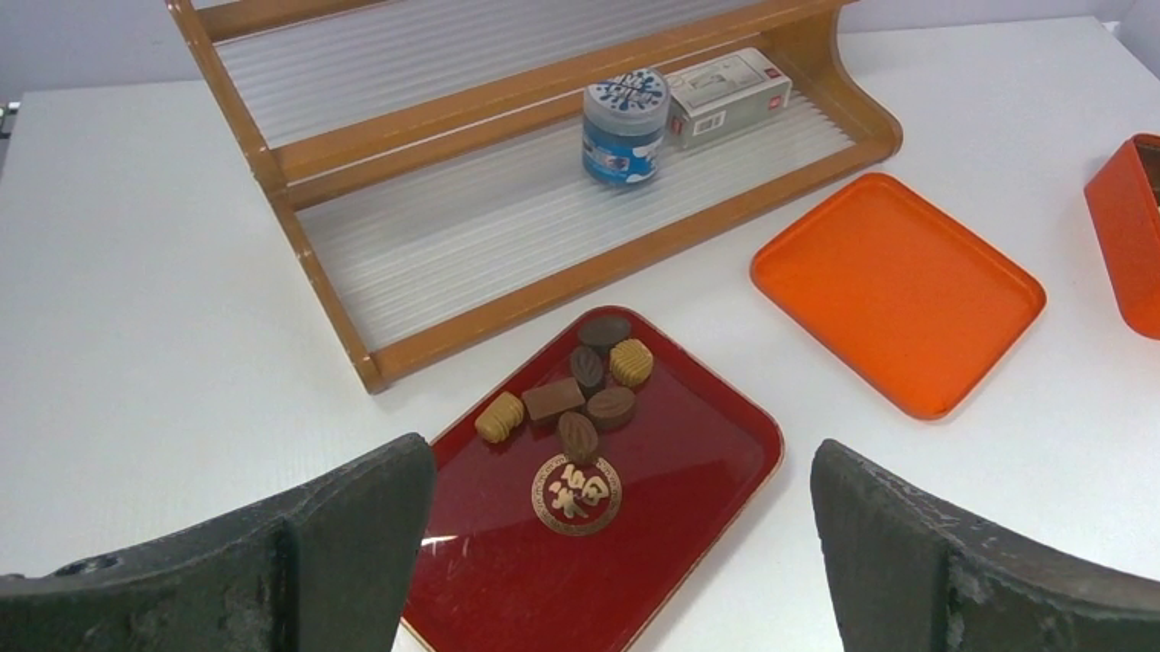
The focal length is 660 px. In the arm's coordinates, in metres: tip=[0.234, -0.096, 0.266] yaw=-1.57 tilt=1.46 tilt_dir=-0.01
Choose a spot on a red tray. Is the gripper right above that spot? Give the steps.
Red tray: at (532, 603)
Spot straight below the gripper: (580, 649)
Offset right in the image ≈ -0.029 m
Offset up in the image ≈ 0.023 m
Image right, in the arm's axes = (cos(yaw), sin(yaw)) = (cos(-1.57), sin(-1.57)) = (0.001, -1.000)
Image up, in the arm's axes = (-sin(yaw), cos(yaw)) = (1.000, 0.001)
Move = offset right · image right + offset up · image up = -0.029 · (0.001, -1.000) + 0.023 · (1.000, 0.001) = (0.023, 0.029) m
Target = tip + move = (0.234, -0.096) + (0.023, 0.029) = (0.257, -0.067) m
Distance to move = √(0.023² + 0.029²) = 0.037 m
Lined up (within 0.02 m)? 0.037 ≥ 0.02, so no
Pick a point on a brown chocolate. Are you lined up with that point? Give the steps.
Brown chocolate: at (555, 397)
Spot straight below the gripper: (580, 649)
Offset right in the image ≈ -0.027 m
Offset up in the image ≈ 0.149 m
Image right, in the arm's axes = (cos(yaw), sin(yaw)) = (cos(-1.57), sin(-1.57)) = (0.001, -1.000)
Image up, in the arm's axes = (-sin(yaw), cos(yaw)) = (1.000, 0.001)
Move = offset right · image right + offset up · image up = -0.027 · (0.001, -1.000) + 0.149 · (1.000, 0.001) = (0.149, 0.027) m
Target = tip + move = (0.234, -0.096) + (0.149, 0.027) = (0.383, -0.069) m
Distance to move = √(0.149² + 0.027²) = 0.151 m
Lined up (within 0.02 m)? 0.151 ≥ 0.02, so no
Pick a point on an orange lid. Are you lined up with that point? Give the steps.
Orange lid: at (888, 281)
Spot straight below the gripper: (580, 649)
Offset right in the image ≈ 0.228 m
Offset up in the image ≈ 0.284 m
Image right, in the arm's axes = (cos(yaw), sin(yaw)) = (cos(-1.57), sin(-1.57)) = (0.001, -1.000)
Image up, in the arm's axes = (-sin(yaw), cos(yaw)) = (1.000, 0.001)
Move = offset right · image right + offset up · image up = 0.228 · (0.001, -1.000) + 0.284 · (1.000, 0.001) = (0.284, -0.228) m
Target = tip + move = (0.234, -0.096) + (0.284, -0.228) = (0.518, -0.324) m
Distance to move = √(0.284² + (-0.228)²) = 0.364 m
Lined up (within 0.02 m)? 0.364 ≥ 0.02, so no
